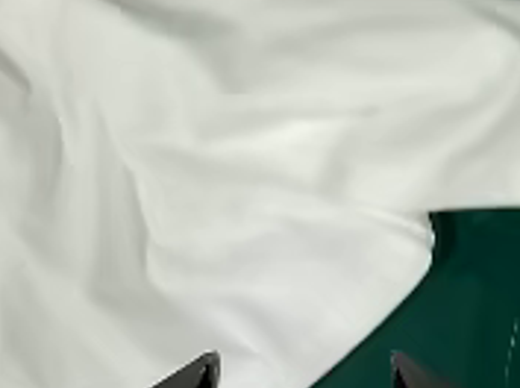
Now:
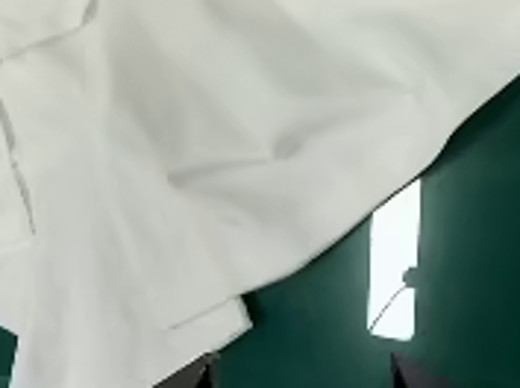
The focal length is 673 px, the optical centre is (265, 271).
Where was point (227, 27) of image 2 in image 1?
[130, 295]
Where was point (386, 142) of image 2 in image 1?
out of view
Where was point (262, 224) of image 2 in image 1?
out of view
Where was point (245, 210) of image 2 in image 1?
out of view
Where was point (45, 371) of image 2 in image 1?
out of view
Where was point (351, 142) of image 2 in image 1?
out of view
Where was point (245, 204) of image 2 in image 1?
out of view
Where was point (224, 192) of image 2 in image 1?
out of view
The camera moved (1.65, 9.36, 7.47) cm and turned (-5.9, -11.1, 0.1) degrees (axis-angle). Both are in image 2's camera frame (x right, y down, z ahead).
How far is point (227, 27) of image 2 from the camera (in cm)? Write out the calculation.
In image 1: (130, 295)
Lens distortion: small
Corrected for the turn = (130, 295) rotated by (5.9, 11.1, -0.1) degrees = (262, 226)
Disparity in y = 226 − 27 = 199 px
Pixels from centre = 226 − 271 = -45 px
Depth = (focal length × move down − pixels from centre × move ahead) / disparity = (673 × 9.36 − (-45) × 7.47) / 199 = (6299.28 − (-336.15)) / 199 = 6635.43 / 199 = 33.3 cm
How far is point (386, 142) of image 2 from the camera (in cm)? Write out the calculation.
In image 1: out of view, so can't triangulate
Depth ≈ 31.1 cm
